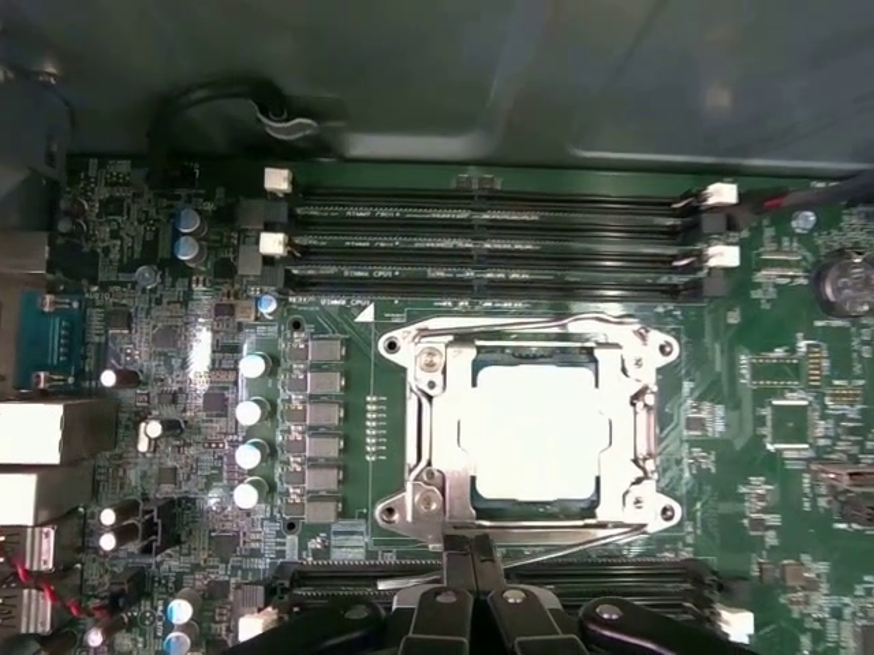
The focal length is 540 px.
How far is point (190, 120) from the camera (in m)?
0.16
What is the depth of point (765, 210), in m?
0.17
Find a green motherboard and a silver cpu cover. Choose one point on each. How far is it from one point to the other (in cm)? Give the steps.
Green motherboard: pixel (766, 401), depth ≈ 18.7 cm
Silver cpu cover: pixel (533, 410), depth ≈ 17.5 cm
Offset across the image ≈ 8.4 cm
Depth offset = 18.7 - 17.5 = 1.2 cm
Distance = √(offset across the image² + depth offset²) = √(8.4² + 1.2²) = 8.5 cm
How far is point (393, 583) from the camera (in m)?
0.17
